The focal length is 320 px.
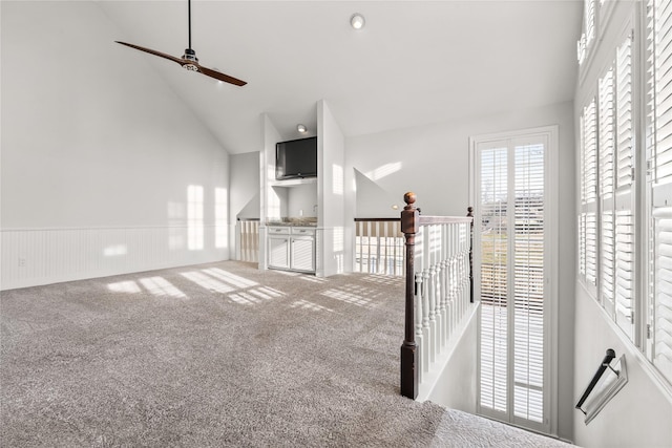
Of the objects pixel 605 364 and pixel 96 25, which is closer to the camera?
pixel 605 364

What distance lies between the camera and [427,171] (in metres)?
4.57

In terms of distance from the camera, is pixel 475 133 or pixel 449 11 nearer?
pixel 449 11

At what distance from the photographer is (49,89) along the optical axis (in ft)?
13.8

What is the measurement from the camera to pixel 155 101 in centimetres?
544

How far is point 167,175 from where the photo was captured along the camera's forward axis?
18.4 ft

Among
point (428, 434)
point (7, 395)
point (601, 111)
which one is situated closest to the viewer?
point (428, 434)

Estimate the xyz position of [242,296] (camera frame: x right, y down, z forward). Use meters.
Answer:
(-1.06, 0.81, 3.60)

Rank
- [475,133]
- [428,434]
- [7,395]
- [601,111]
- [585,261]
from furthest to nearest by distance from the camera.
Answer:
[475,133]
[585,261]
[601,111]
[7,395]
[428,434]

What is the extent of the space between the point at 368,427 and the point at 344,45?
13.2 ft

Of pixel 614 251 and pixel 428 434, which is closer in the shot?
pixel 428 434

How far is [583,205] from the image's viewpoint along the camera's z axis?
302 centimetres

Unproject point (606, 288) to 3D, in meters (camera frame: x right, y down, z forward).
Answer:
(1.69, 0.40, 2.00)

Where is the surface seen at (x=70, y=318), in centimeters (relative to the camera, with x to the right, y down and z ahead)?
(-233, 83, 281)

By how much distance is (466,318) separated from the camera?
10.3 feet

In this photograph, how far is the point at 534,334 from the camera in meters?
3.82

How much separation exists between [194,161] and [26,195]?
2.51m

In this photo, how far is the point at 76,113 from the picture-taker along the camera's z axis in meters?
4.47

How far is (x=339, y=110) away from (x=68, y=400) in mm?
4460

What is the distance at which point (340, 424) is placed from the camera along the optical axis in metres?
1.35

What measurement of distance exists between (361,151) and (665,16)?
163 inches

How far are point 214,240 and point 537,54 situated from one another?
594 cm

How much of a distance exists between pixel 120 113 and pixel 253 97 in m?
2.05
